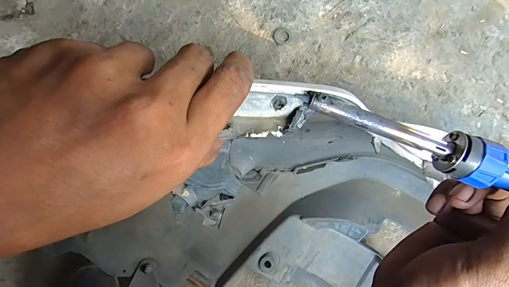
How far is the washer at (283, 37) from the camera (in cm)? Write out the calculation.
Edges: (272, 36), (292, 36)
Physical size ≈ 4.7 cm
Size in pixels = 292 - 272 = 20 px
Focal length ≈ 260 px
Distance = focal length × physical size / size in pixels = 260 × 4.7 / 20 = 61.1 cm
